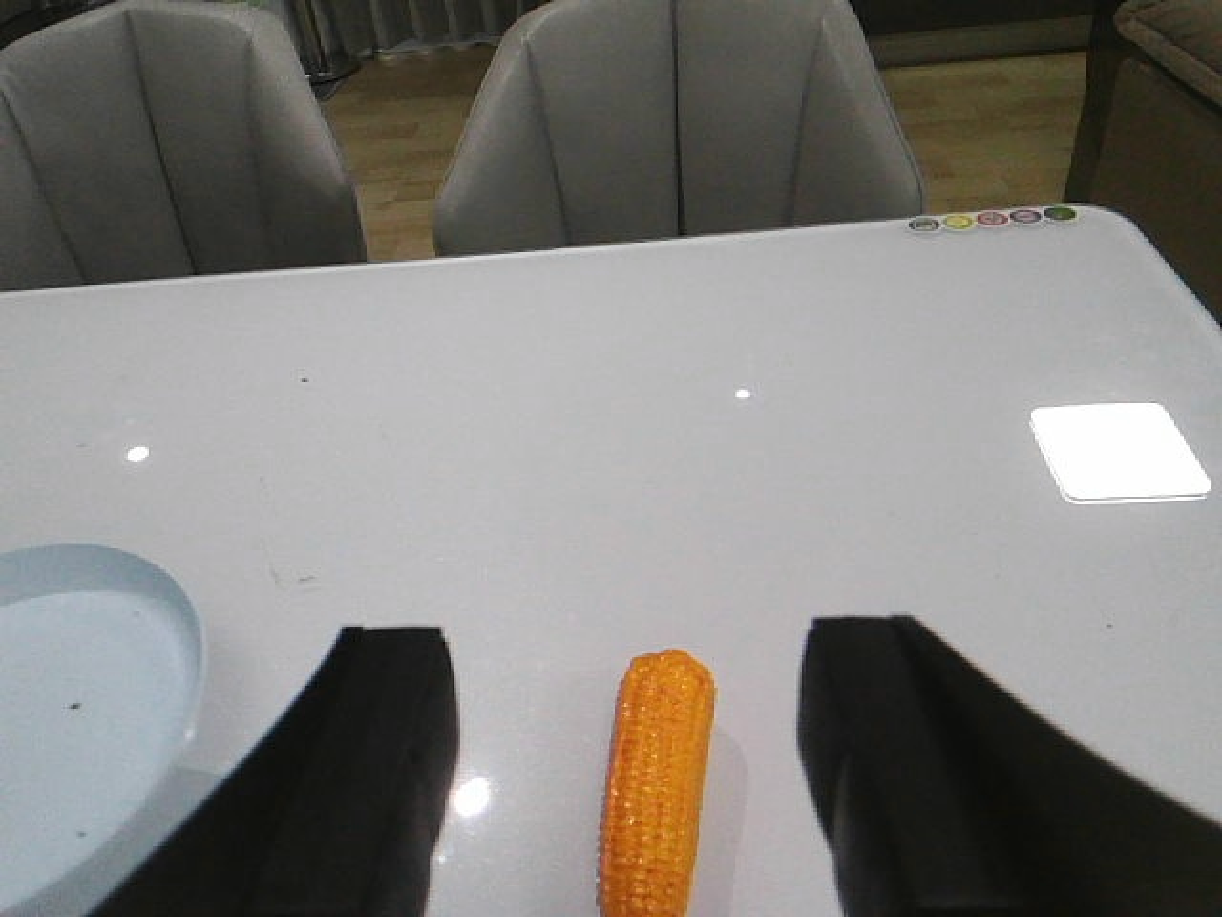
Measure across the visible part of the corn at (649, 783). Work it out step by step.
Actual span ≈ 4.1 cm
Edges: (608, 778), (703, 790)
Span in pixels = √((703 - 608)² + (790 - 778)²) = 96 px
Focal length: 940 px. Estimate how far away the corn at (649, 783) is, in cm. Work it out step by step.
Distance = focal length × actual span / span in pixels = 940 × 4.1 / 96 = 40.1 cm
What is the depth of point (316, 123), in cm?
104.4
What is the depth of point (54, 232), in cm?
113.1
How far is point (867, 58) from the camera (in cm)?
89.2
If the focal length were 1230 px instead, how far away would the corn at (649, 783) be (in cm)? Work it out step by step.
Distance = focal length × actual span / span in pixels = 1230 × 4.1 / 96 = 52.5 cm
